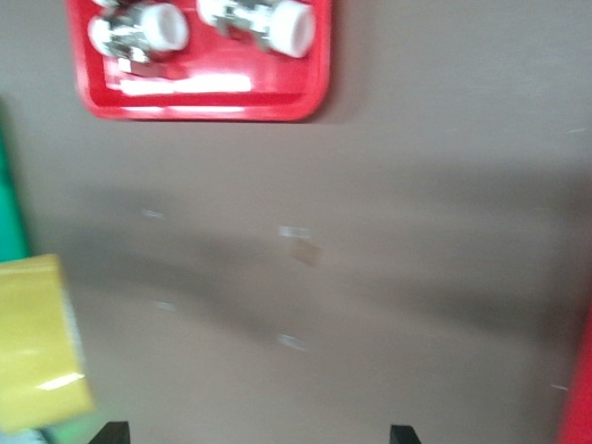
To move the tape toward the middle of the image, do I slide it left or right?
right
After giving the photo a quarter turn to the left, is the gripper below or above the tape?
above
